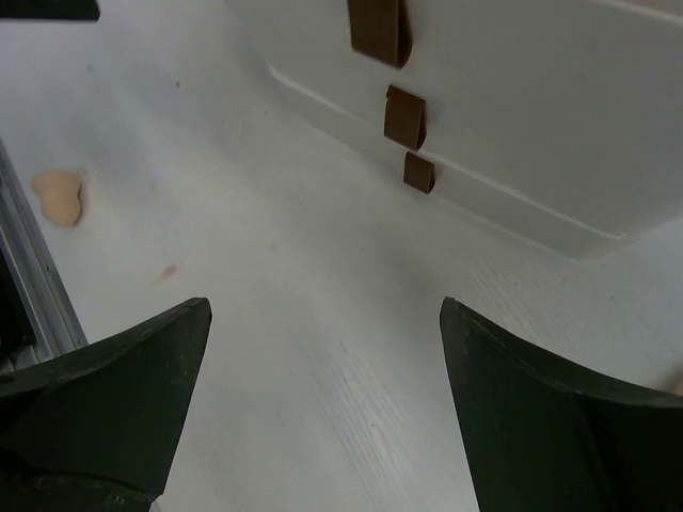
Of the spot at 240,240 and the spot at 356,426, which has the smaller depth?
the spot at 356,426

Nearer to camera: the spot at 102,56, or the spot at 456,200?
the spot at 456,200

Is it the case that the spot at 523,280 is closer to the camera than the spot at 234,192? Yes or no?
yes

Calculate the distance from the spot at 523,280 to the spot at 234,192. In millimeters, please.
250 mm

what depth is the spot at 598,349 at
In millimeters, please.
280 mm

